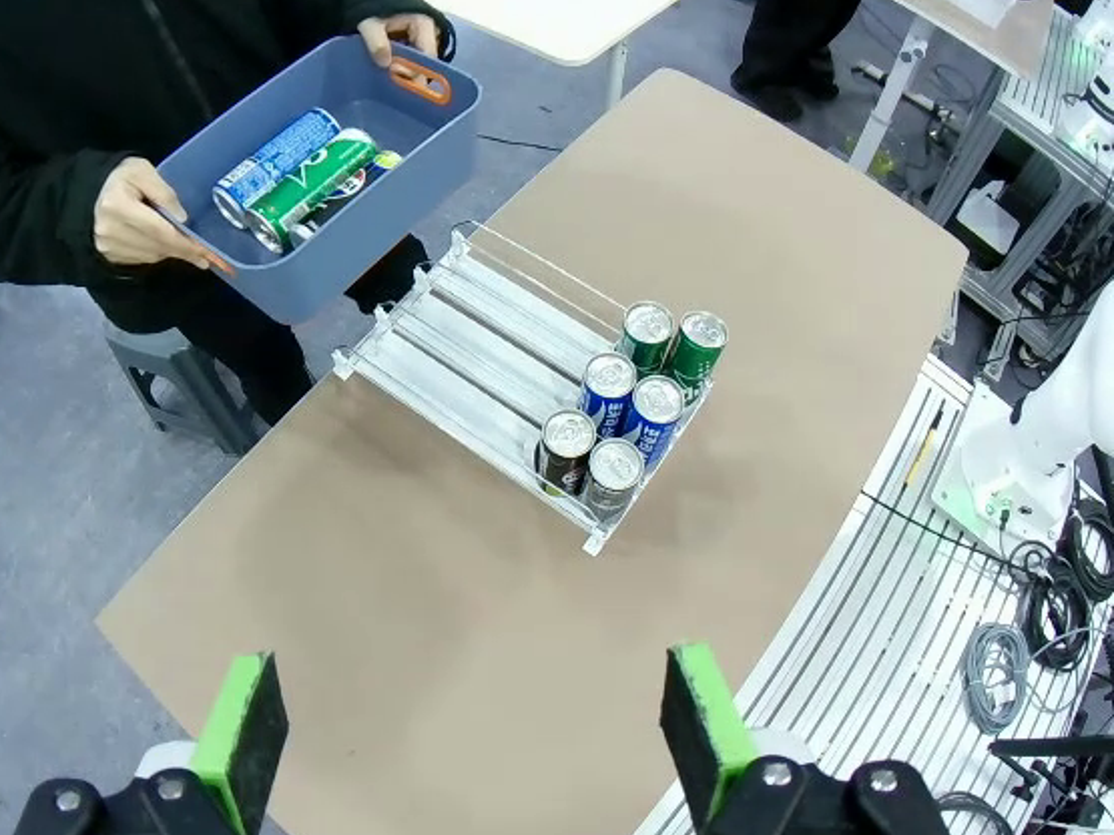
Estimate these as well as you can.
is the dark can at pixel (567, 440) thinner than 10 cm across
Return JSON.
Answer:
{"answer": true}
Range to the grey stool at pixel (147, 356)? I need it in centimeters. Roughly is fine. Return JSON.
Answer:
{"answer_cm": 146}
